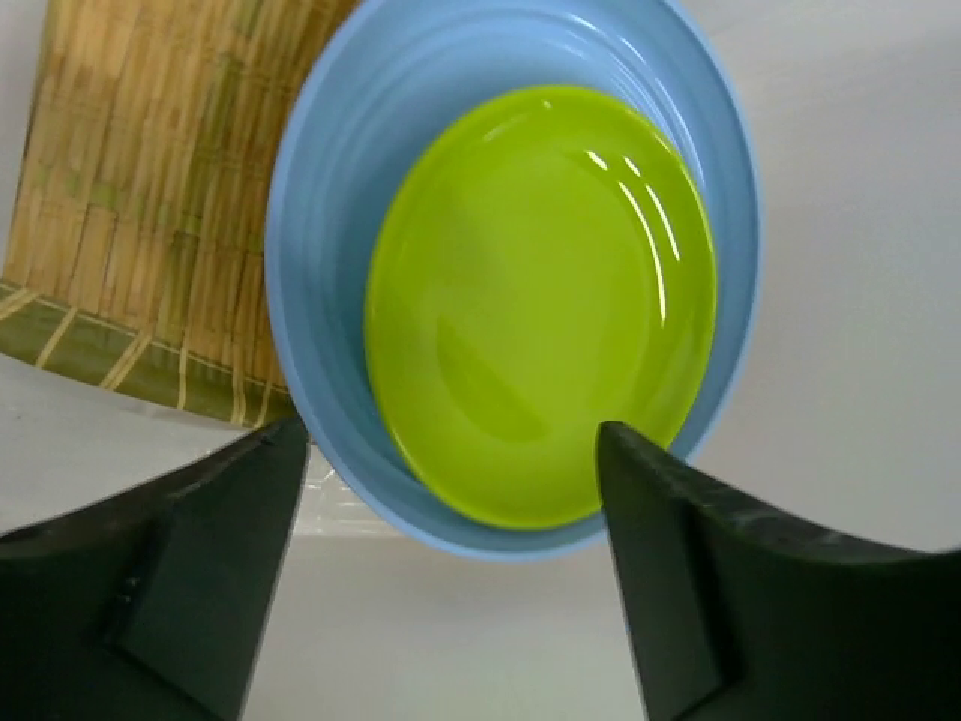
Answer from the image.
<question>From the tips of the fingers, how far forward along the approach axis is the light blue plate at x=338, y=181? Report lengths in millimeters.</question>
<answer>64 mm more.</answer>
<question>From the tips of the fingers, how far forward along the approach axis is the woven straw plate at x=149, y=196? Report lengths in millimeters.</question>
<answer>55 mm more.</answer>
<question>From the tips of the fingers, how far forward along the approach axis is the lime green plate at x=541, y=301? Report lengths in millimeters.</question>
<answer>65 mm more.</answer>
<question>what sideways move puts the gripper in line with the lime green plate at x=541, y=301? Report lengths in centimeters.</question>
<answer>3.0 cm right or so.</answer>
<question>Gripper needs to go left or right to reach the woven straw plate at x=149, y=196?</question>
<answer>Left, as far as I can tell.</answer>
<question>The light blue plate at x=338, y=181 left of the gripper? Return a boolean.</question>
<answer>True</answer>
